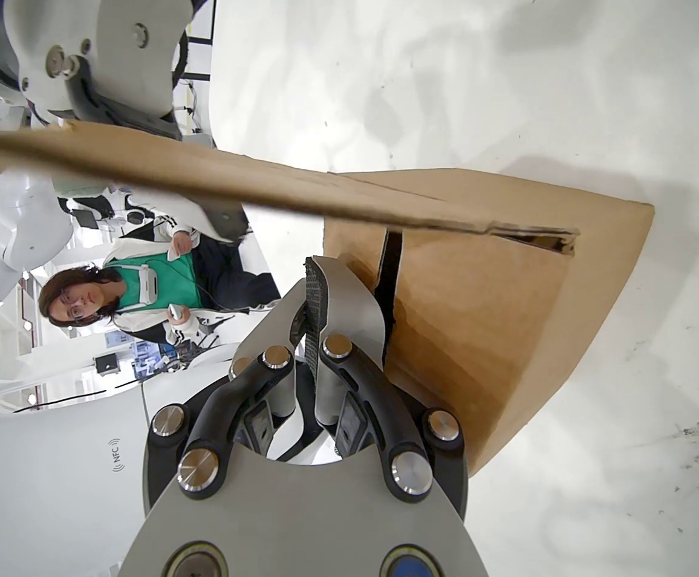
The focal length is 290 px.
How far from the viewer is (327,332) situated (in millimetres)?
87

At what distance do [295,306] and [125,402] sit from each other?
40.5 cm

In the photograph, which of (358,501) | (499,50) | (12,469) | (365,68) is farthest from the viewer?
(12,469)

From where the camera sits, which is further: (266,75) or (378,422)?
(266,75)

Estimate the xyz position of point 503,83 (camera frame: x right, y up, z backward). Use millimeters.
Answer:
(68, 90, -129)

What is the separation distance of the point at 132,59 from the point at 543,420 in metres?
0.242

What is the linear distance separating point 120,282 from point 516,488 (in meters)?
1.249

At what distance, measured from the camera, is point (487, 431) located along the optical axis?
86 millimetres

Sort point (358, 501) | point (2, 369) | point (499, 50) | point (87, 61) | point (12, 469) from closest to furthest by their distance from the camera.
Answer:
point (358, 501), point (87, 61), point (499, 50), point (12, 469), point (2, 369)

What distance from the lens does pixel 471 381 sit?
0.280 feet

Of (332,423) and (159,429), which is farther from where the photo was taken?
(332,423)

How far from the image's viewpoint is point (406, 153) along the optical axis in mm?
182

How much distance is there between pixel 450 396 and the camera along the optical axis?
0.092m

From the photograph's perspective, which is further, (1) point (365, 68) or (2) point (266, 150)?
(2) point (266, 150)

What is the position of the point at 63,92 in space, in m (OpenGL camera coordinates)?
(-0.108, 0.074, -0.089)

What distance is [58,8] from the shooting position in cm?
7.9

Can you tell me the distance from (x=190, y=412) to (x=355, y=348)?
0.046 meters

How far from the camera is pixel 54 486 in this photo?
271 millimetres

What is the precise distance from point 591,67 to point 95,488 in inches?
20.46

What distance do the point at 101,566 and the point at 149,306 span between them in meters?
0.937

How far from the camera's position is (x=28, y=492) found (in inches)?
10.13

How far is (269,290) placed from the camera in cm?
107.7

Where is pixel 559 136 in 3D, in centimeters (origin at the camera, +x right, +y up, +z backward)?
(8.3, 6.0, -12.0)
